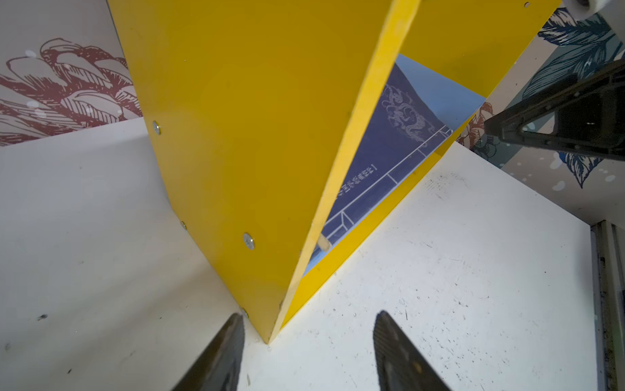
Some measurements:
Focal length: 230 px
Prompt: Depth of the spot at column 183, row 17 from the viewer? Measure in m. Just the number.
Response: 0.092

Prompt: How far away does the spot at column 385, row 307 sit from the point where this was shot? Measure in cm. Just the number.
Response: 28.4

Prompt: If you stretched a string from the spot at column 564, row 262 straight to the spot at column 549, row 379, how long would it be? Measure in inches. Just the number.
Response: 9.1

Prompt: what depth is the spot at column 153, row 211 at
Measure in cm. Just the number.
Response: 29.1

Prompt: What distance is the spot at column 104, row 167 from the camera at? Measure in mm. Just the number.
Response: 316

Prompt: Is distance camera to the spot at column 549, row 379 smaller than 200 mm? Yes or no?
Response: No

